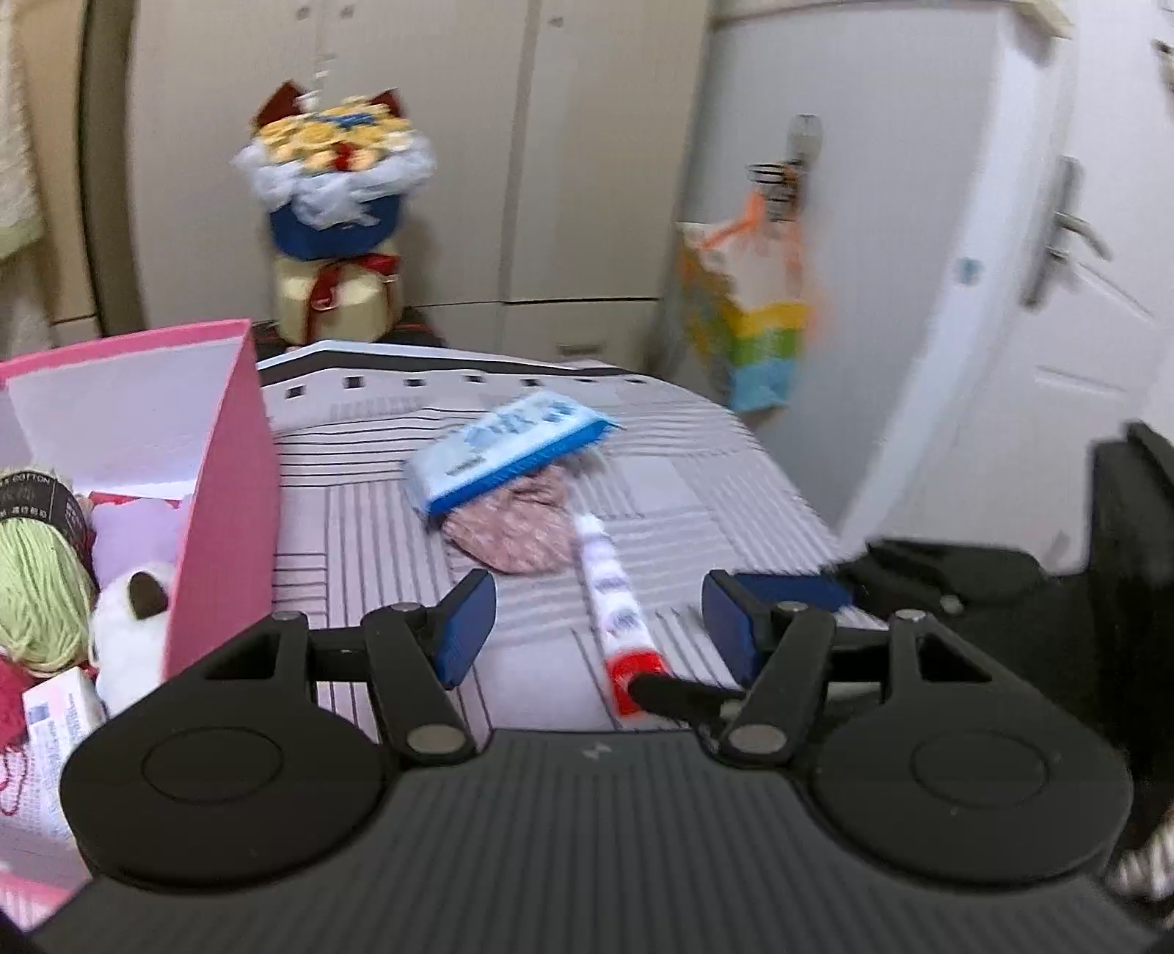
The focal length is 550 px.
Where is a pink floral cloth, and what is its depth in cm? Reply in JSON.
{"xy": [515, 528], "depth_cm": 30.1}
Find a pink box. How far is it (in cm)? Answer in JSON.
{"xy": [152, 412], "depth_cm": 25.6}
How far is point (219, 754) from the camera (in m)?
0.05
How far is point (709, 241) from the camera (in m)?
0.77
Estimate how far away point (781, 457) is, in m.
0.84
